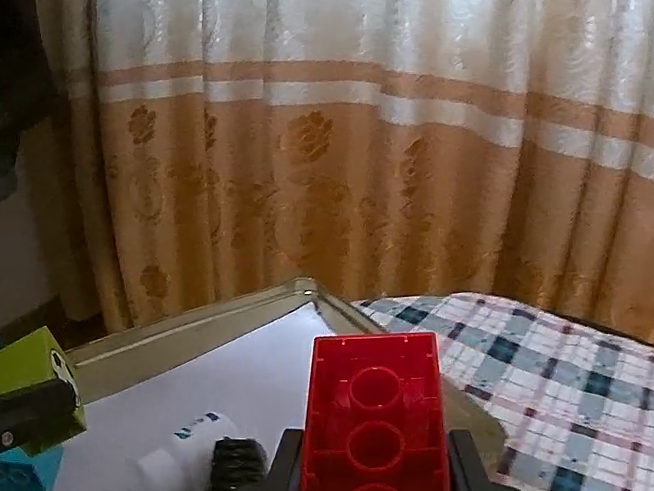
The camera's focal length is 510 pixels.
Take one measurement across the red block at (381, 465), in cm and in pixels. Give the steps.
True span: about 3.1 cm
Opposite edges: (302, 465), (447, 465)
Span in pixels = 447 - 302 = 145 px
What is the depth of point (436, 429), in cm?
10.7
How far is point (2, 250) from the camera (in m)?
1.101
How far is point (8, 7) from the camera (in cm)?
48.5
